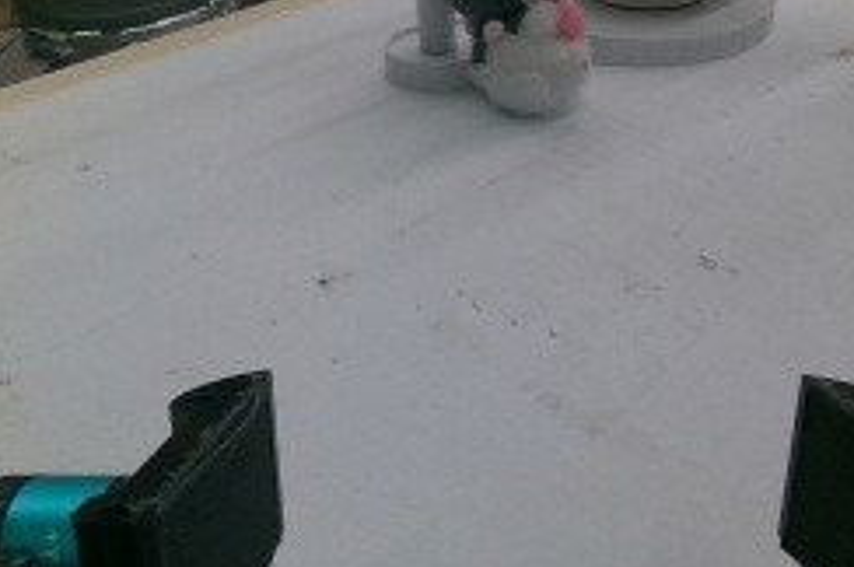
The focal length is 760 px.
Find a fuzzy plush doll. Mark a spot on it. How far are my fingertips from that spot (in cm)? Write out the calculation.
Where the fingertips would meet: pixel (523, 435), depth ≈ 11.4 cm
Fuzzy plush doll: pixel (523, 15), depth ≈ 34.4 cm
Ahead = object depth - fingertip depth = 34.4 - 11.4 = 23.0 cm
Right of the fingertips ≈ 2.0 cm
Down from the fingertips ≈ -17.6 cm
Straight-line distance = √(ahead² + right² + down²) = √(23.0² + 2.0² + (-17.6)²) = 29.0 cm
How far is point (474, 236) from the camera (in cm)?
30.5
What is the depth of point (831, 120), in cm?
36.8
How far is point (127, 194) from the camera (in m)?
0.336
